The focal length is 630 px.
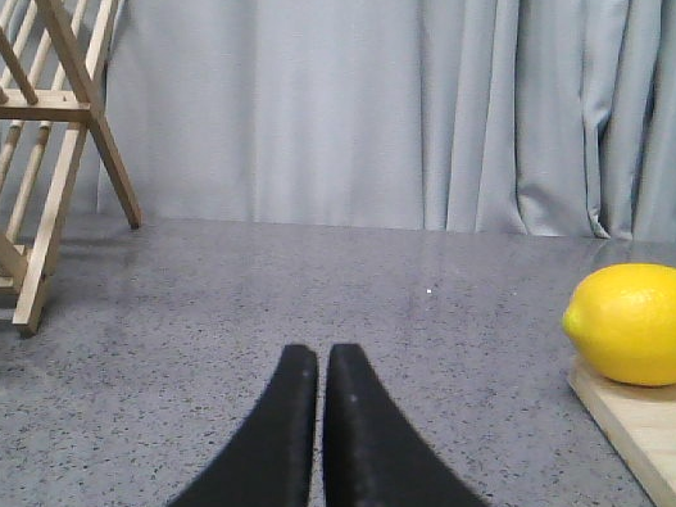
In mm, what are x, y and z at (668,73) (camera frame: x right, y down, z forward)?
(348, -189, 667)

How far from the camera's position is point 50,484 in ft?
0.931

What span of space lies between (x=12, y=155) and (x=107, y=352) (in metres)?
0.185

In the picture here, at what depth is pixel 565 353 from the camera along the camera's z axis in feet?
1.418

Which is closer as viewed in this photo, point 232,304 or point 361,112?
point 232,304

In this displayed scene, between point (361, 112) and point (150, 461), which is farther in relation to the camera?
point (361, 112)

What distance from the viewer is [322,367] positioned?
0.393 m

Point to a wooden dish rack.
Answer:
(3, 120)

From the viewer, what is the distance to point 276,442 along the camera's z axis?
8.3 centimetres

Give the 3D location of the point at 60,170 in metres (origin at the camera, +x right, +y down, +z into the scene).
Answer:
(-0.208, -0.062, 0.468)

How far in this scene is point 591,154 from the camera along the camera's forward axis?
67.7 cm

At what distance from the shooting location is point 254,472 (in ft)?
0.250

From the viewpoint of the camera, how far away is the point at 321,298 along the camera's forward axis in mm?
507

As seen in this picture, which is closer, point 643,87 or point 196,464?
point 196,464

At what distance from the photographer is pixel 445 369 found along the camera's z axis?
402 millimetres

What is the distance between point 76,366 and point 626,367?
30.8 centimetres

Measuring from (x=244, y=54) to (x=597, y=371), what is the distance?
19.25 inches

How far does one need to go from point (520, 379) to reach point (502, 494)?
0.374 feet
